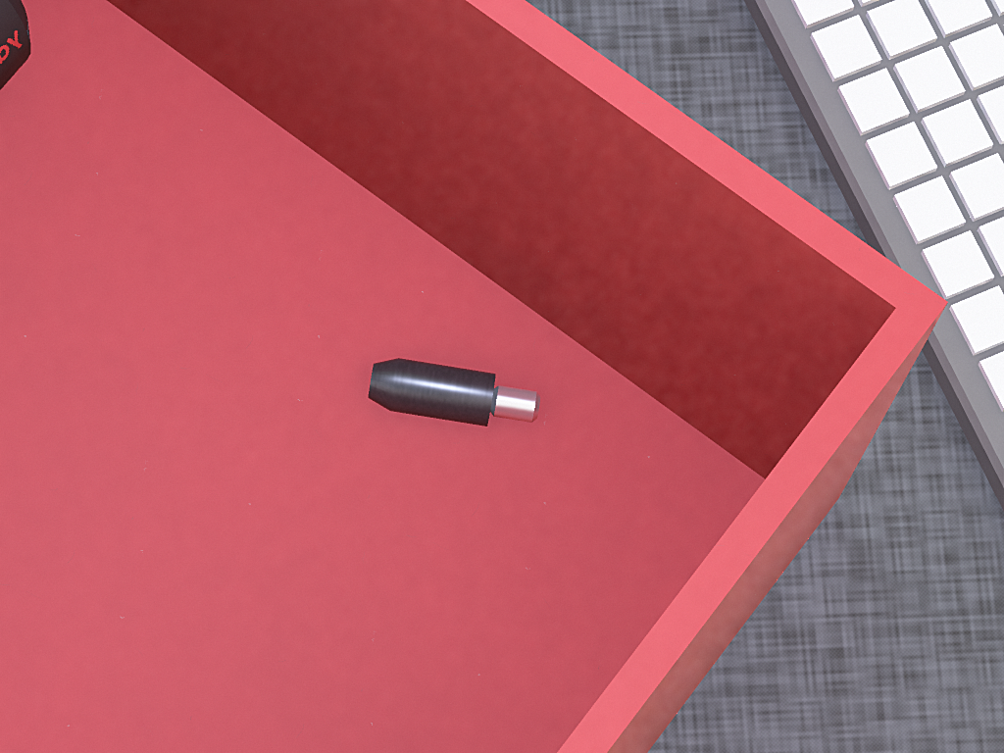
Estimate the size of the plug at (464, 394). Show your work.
Actual size ≈ 4.9 cm
Edge pixels: (371, 380), (539, 407)
Apparent size = √((539 - 371)² + (407 - 380)²) = 170 px
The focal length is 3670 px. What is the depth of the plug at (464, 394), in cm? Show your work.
Depth = focal length × actual size / apparent size = 3670 × 4.9 / 170 = 105.8 cm
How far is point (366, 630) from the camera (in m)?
1.053
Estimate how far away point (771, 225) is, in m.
0.927
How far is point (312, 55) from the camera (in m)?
1.037
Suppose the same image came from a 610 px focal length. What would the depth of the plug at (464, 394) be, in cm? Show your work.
Depth = focal length × actual size / apparent size = 610 × 4.9 / 170 = 17.6 cm
